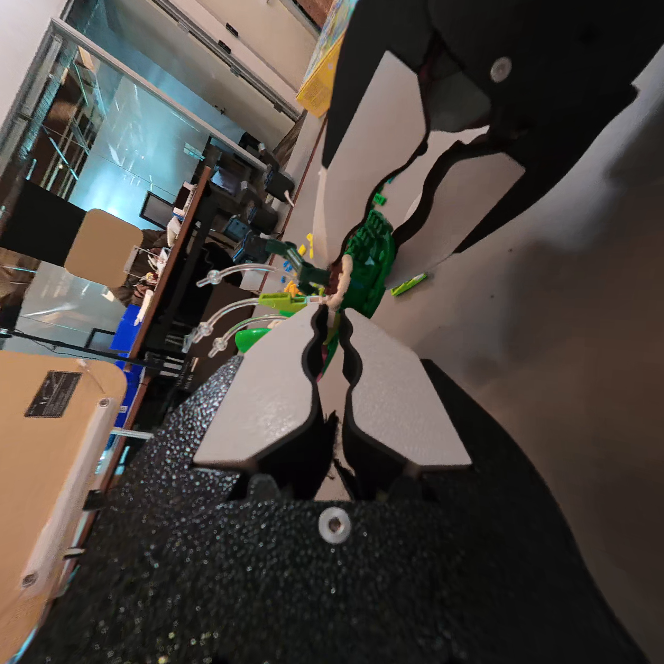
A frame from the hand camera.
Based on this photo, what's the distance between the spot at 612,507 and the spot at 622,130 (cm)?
18.5 cm

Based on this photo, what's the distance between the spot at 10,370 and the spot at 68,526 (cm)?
23.7 cm

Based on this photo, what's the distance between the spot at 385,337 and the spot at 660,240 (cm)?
13.2 cm

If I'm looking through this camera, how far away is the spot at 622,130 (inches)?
5.8 in

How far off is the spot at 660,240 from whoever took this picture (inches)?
4.8 in

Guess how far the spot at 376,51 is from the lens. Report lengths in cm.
9.1 cm

